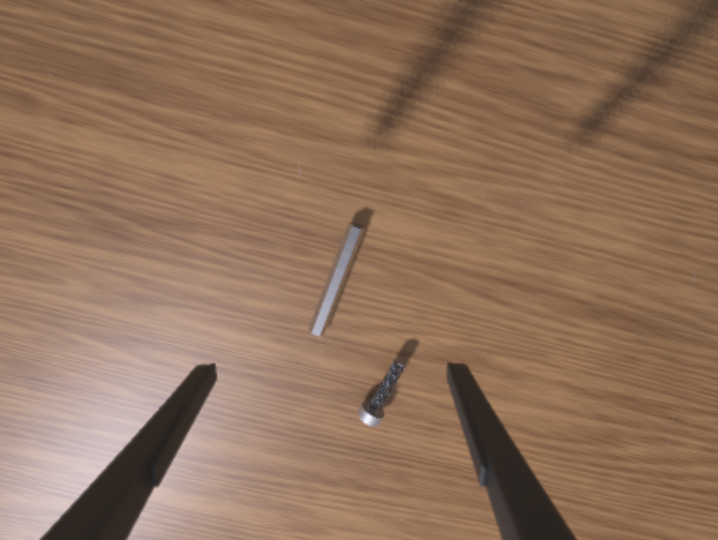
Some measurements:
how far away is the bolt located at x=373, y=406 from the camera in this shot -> Around 20.4 cm.
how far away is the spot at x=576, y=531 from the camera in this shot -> Around 23.6 cm.
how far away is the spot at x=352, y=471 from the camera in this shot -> Around 22.6 cm.
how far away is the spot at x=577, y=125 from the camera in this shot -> Around 17.2 cm.
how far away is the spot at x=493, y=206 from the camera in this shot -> Around 18.3 cm.
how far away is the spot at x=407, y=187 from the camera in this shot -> Around 18.1 cm.
